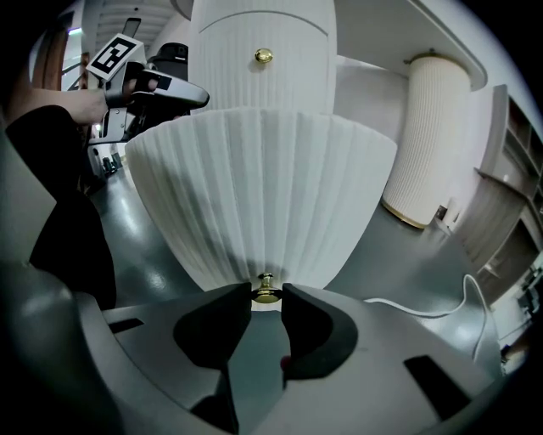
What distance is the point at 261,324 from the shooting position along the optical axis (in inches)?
8.75

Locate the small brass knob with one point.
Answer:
(266, 290)

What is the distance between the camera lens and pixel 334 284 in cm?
25.3

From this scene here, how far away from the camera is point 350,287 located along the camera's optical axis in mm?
243

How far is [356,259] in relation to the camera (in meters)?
0.30

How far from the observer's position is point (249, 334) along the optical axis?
20.8 cm

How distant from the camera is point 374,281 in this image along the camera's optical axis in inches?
9.57

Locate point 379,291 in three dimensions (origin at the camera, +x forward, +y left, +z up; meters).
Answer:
(0.222, -0.257, -0.169)

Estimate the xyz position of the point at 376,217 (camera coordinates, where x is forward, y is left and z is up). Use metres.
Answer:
(0.433, -0.430, 0.011)

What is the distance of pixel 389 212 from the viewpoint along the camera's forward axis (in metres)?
0.46

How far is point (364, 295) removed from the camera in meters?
0.22
